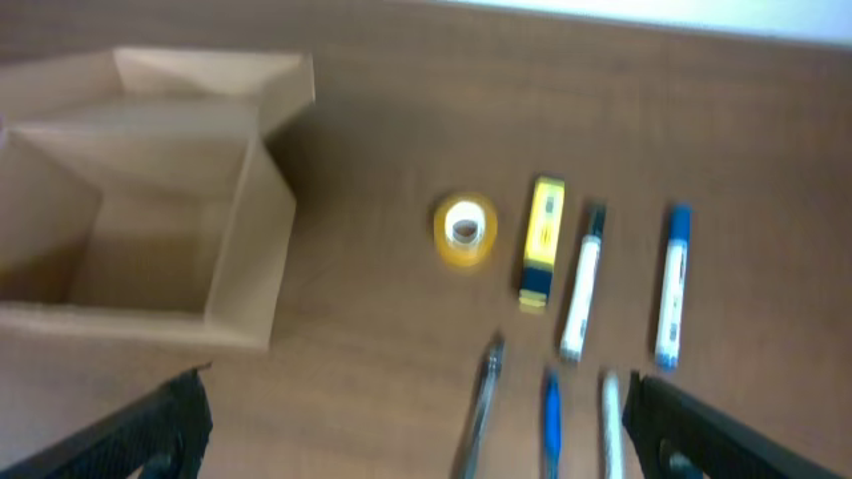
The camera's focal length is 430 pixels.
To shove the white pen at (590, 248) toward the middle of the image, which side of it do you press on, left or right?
right
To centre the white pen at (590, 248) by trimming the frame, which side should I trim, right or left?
left
